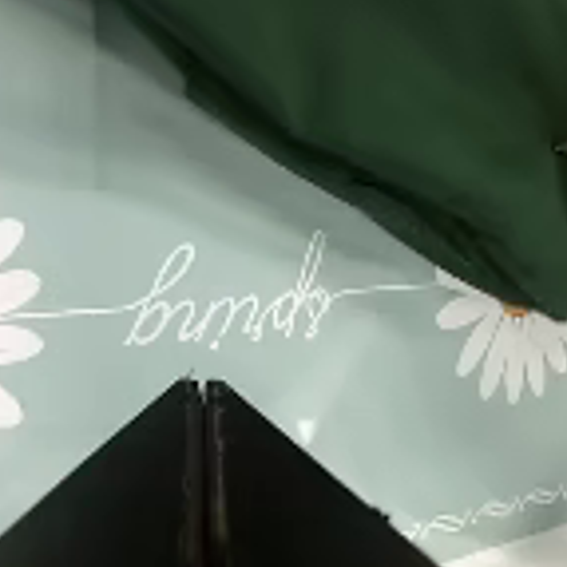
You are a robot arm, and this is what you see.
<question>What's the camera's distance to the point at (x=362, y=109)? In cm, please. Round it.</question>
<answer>37 centimeters.</answer>
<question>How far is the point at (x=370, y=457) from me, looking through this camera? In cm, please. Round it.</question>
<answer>It's 42 centimeters away.</answer>
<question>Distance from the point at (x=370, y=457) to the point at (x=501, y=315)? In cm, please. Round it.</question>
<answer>Around 10 centimeters.</answer>
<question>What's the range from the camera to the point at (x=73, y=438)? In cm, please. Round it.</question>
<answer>Roughly 33 centimeters.</answer>
